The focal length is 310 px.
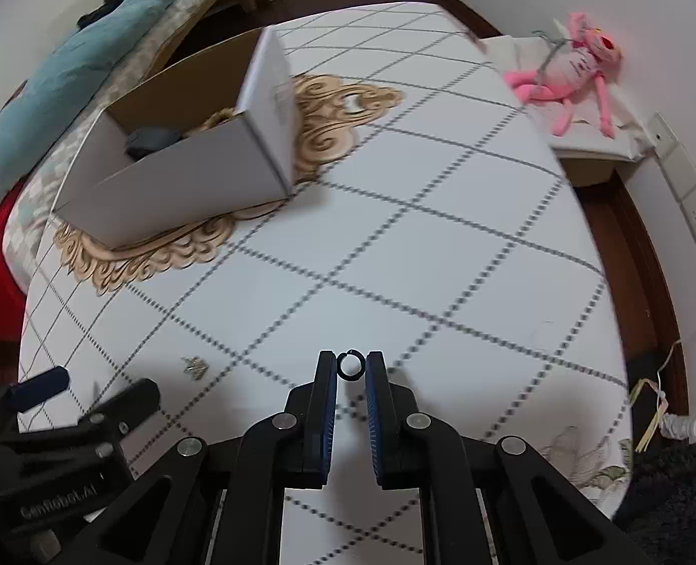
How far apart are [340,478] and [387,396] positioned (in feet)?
0.23

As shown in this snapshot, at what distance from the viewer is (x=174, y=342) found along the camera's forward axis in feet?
0.54

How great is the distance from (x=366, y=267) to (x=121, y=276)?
0.620 feet

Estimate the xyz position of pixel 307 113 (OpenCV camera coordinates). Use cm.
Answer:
(-3.1, -12.9, 21.0)

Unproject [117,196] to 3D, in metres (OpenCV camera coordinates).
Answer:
(-0.145, -0.054, 0.149)

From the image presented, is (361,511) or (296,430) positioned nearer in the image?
(296,430)

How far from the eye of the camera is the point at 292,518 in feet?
0.40

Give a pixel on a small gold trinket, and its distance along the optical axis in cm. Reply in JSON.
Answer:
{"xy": [194, 367], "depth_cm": 15.8}

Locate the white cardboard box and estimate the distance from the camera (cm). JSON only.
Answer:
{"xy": [186, 181], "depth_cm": 15.4}

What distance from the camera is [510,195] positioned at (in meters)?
0.16

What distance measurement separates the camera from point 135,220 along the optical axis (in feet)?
0.58

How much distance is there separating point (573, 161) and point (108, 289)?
2.376 feet

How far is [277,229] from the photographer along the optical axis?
177 millimetres

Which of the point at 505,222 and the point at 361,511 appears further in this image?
the point at 505,222

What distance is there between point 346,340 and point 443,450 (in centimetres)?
8.9

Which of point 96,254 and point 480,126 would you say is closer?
point 480,126

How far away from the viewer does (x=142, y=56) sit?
18.30 inches

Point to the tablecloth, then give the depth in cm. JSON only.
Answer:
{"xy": [402, 252], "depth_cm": 15.8}

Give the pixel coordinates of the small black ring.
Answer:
[351,365]

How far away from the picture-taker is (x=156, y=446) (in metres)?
0.14

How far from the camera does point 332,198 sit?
6.98 inches
